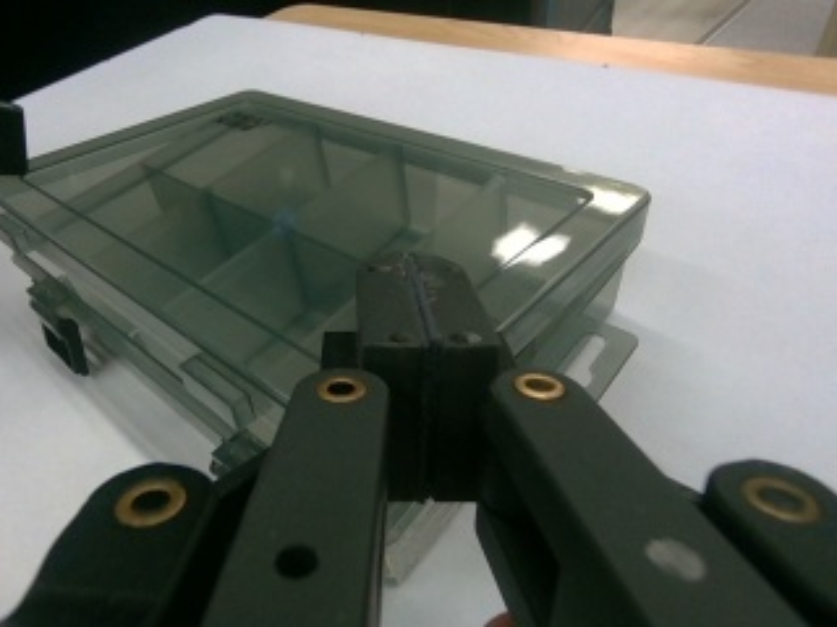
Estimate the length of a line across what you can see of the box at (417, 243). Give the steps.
Actual size ≈ 20.7 cm
Edges: (41, 321), (646, 196)
Apparent size = sqrt((646 - 41)^2 + (321 - 196)^2) = 618 px
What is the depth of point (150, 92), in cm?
43.1
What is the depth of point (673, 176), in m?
0.256
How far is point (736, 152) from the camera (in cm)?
26.1
